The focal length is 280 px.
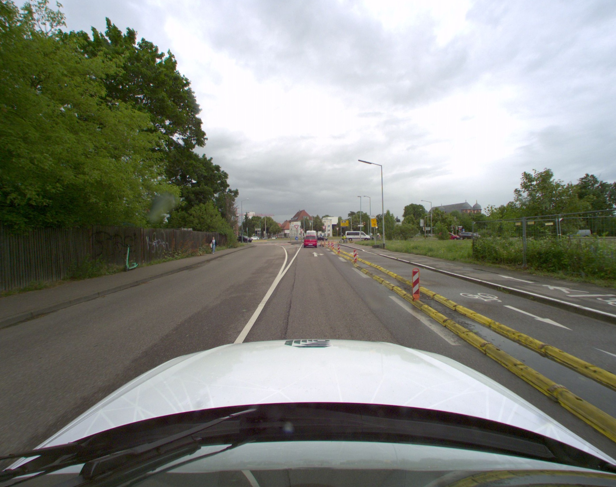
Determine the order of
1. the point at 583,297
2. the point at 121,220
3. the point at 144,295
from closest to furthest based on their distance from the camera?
the point at 583,297 < the point at 144,295 < the point at 121,220

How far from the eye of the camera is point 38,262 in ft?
27.9

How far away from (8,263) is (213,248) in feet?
56.1

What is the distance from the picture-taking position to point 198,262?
16529 millimetres

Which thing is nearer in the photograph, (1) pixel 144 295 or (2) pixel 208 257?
(1) pixel 144 295

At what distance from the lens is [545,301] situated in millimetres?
6224

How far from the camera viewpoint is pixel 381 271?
11.4 metres

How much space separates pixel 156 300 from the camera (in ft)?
22.7

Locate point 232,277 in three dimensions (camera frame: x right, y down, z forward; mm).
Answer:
(-2881, 1275, 10428)

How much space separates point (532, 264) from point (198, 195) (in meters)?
40.6

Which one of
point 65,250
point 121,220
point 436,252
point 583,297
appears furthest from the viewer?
point 436,252

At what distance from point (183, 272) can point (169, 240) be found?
6.23m

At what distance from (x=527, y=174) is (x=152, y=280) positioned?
73.5 ft

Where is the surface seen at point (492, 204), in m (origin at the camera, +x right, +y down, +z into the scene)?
(8.88, -1.85, 13.41)

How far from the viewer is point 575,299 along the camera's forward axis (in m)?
6.05

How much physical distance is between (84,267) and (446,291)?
1210 centimetres

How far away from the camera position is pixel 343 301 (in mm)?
6320

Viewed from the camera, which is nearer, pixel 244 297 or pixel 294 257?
pixel 244 297

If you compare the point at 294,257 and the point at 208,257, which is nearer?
the point at 294,257

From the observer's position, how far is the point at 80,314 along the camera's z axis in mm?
5818

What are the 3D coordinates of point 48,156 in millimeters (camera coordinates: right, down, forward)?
(-5971, -1970, 6132)

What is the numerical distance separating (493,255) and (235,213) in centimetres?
3970

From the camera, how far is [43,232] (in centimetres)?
875
